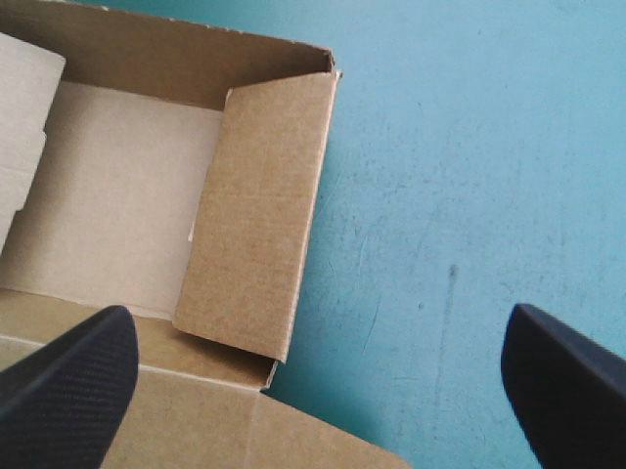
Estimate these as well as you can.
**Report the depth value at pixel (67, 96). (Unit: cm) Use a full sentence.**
Looking through the camera, pixel (67, 96) is about 41.0 cm away.

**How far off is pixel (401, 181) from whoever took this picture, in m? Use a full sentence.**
Looking through the camera, pixel (401, 181) is about 0.395 m away.

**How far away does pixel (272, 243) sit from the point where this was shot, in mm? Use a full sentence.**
Seen from the camera, pixel (272, 243) lies at a depth of 289 mm.

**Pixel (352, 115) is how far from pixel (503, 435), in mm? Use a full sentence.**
Pixel (503, 435) and pixel (352, 115) sit about 270 mm from each other.

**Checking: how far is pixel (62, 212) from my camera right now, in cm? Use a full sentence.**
Pixel (62, 212) has a depth from the camera of 38.6 cm.

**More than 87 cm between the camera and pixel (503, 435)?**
No.

